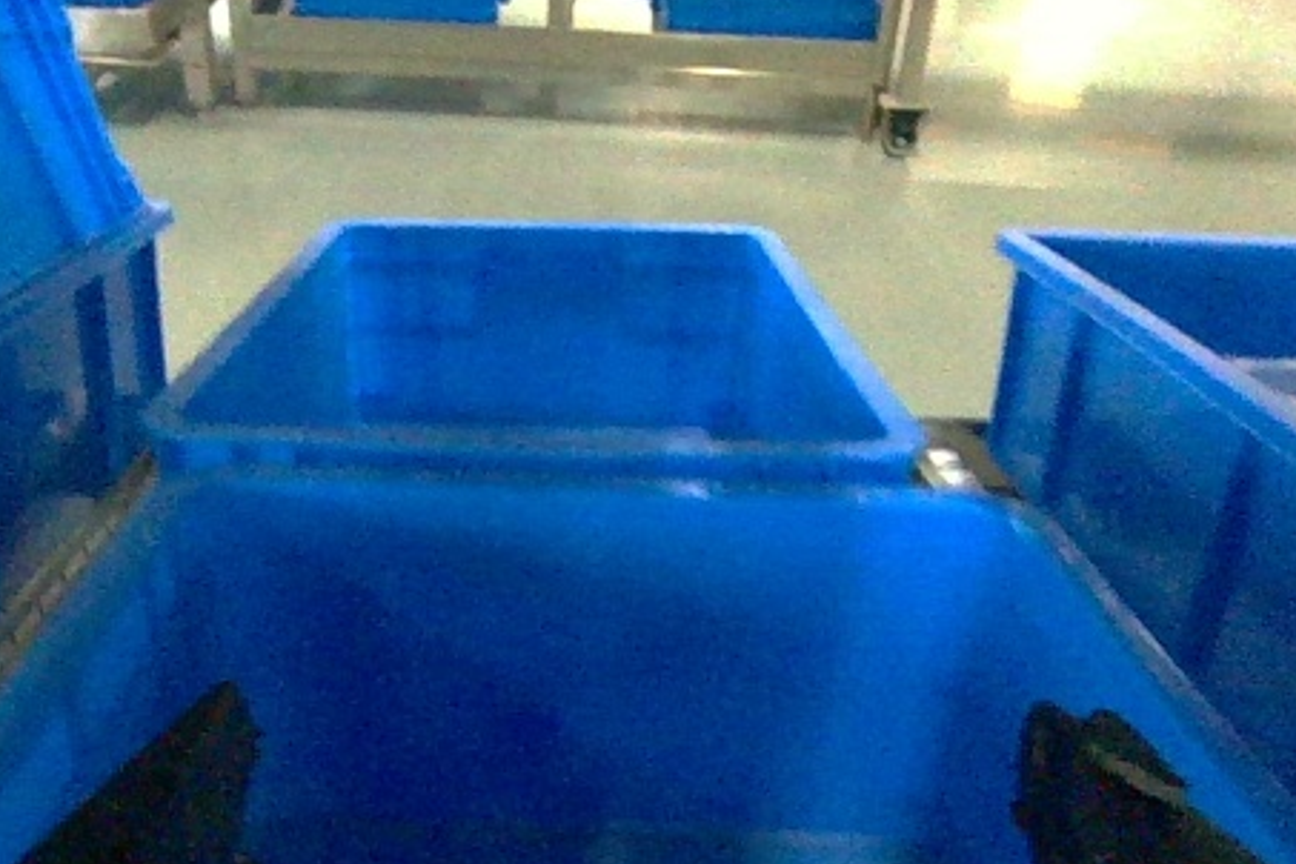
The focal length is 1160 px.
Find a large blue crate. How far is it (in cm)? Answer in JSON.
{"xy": [673, 353], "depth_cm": 85.7}
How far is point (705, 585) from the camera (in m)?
0.43
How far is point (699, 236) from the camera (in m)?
0.82
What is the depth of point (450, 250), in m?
0.84
